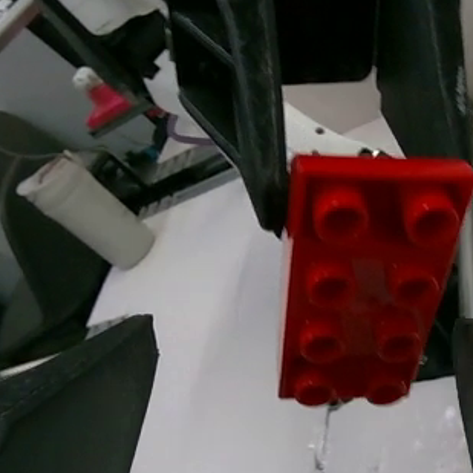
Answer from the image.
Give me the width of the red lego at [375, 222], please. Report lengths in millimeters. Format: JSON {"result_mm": 30}
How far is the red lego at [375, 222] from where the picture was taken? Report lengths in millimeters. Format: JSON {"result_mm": 107}
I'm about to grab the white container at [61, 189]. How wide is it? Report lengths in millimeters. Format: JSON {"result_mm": 76}
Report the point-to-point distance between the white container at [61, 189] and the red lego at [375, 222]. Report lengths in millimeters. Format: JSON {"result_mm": 806}
